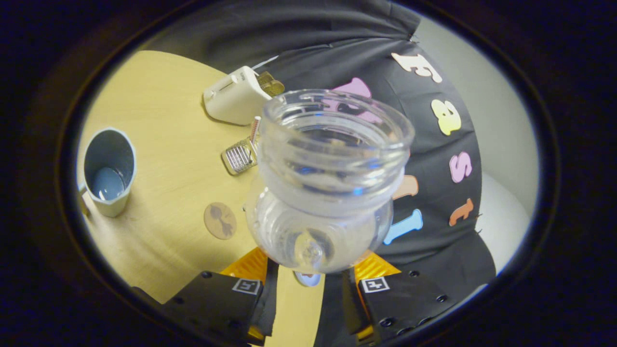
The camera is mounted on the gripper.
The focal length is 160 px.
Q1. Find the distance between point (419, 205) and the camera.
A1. 694mm

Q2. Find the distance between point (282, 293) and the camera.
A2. 293mm

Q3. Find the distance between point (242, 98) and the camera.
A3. 323mm

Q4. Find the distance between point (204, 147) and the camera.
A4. 310mm

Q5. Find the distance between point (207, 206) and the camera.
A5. 253mm

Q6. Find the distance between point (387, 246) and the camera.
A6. 770mm

